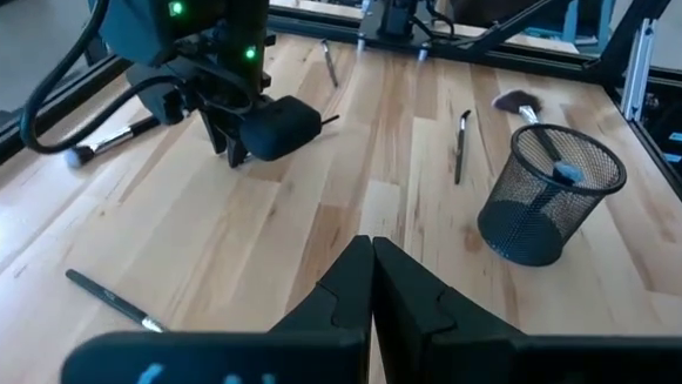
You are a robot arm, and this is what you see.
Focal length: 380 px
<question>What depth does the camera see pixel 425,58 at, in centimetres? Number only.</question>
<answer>65.5</answer>
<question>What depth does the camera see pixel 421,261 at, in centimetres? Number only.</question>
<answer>34.0</answer>
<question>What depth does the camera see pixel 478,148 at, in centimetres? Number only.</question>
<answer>47.6</answer>
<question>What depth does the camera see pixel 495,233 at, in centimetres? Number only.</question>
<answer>35.2</answer>
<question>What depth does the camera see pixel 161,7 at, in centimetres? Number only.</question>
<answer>21.9</answer>
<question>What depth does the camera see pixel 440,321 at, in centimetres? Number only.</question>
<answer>6.2</answer>
